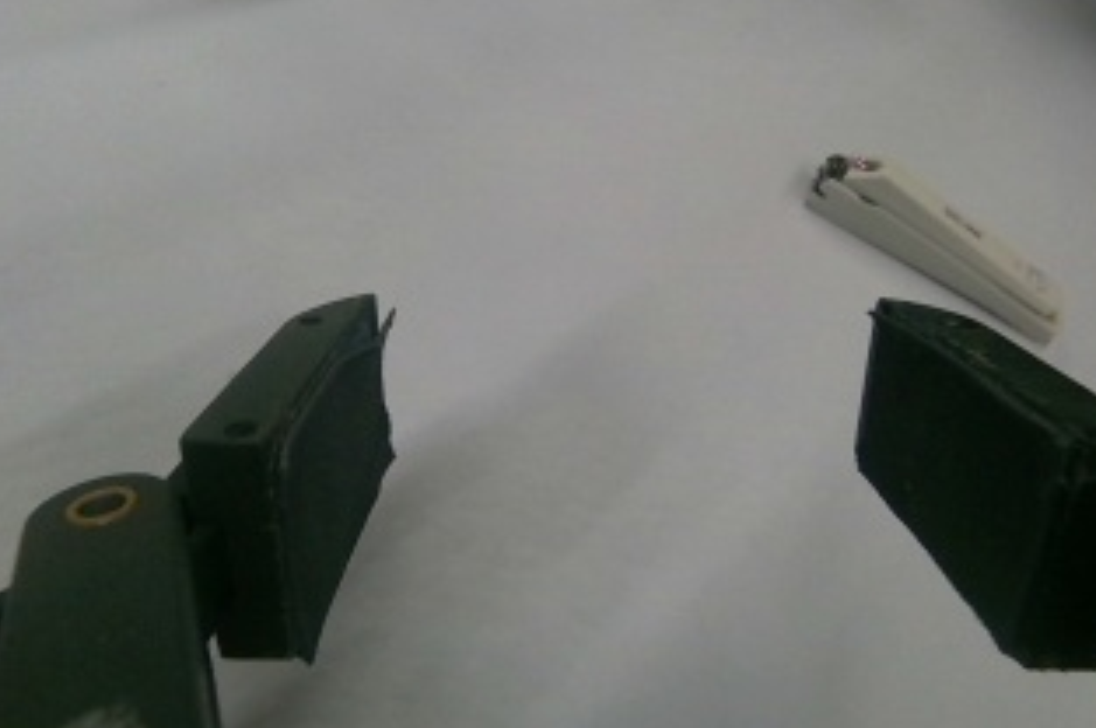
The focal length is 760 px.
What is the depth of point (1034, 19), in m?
0.282
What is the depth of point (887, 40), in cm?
24.0
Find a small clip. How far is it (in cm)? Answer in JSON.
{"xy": [870, 194], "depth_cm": 17.9}
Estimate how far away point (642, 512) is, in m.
0.132
